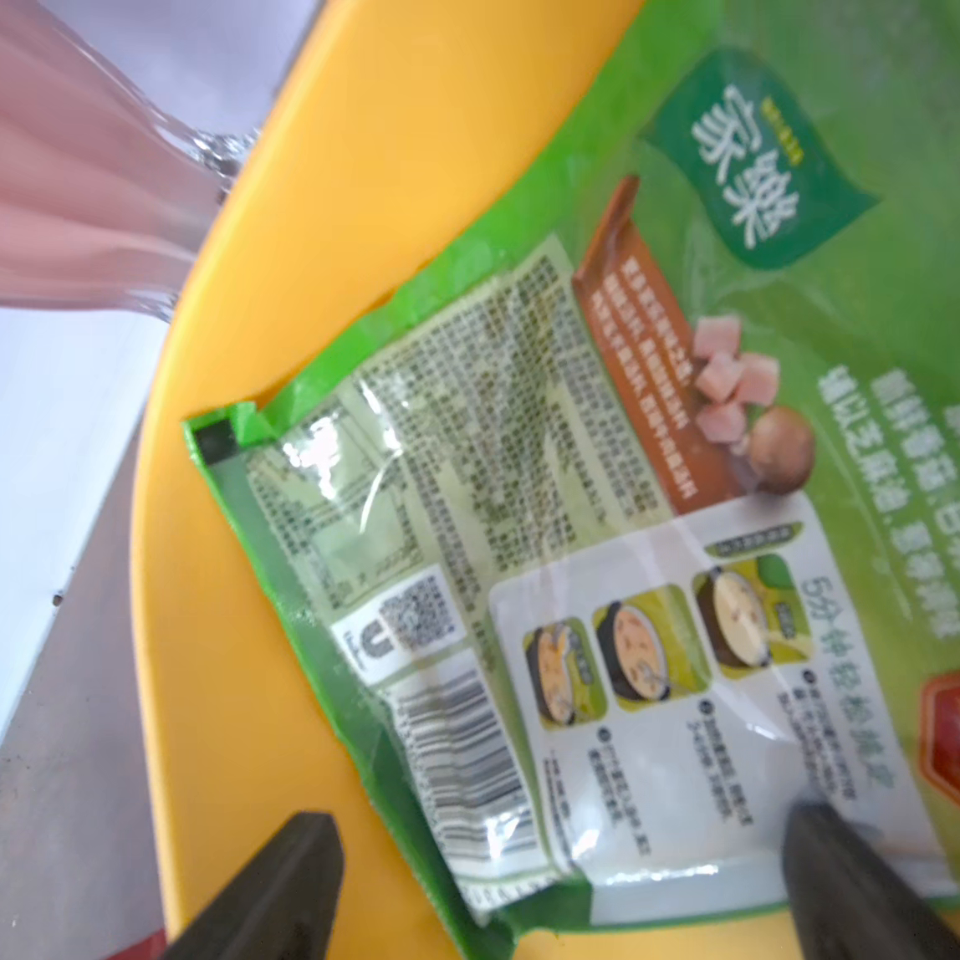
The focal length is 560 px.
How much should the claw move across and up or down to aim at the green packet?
Right: 3.9 cm and up: 5.4 cm
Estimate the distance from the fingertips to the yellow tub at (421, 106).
Approx. 11.1 cm
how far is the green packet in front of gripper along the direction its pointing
Approx. 1.5 cm
